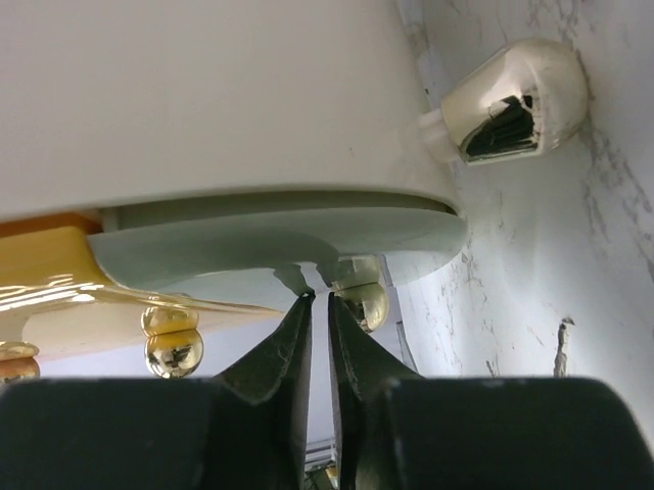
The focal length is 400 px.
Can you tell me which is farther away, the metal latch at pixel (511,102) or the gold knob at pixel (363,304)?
The gold knob
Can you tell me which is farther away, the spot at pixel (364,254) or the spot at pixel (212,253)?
The spot at pixel (364,254)
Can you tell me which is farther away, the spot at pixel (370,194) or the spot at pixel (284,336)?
The spot at pixel (284,336)
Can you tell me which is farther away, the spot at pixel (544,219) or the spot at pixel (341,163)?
The spot at pixel (544,219)
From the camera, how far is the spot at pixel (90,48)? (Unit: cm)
Around 6.2 centimeters
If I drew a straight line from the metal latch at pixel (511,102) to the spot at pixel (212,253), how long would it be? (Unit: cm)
Around 6.8 centimeters
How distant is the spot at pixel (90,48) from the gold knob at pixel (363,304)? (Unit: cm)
Around 10.5 centimeters
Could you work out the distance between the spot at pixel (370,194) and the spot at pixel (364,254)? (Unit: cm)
Around 2.9 centimeters
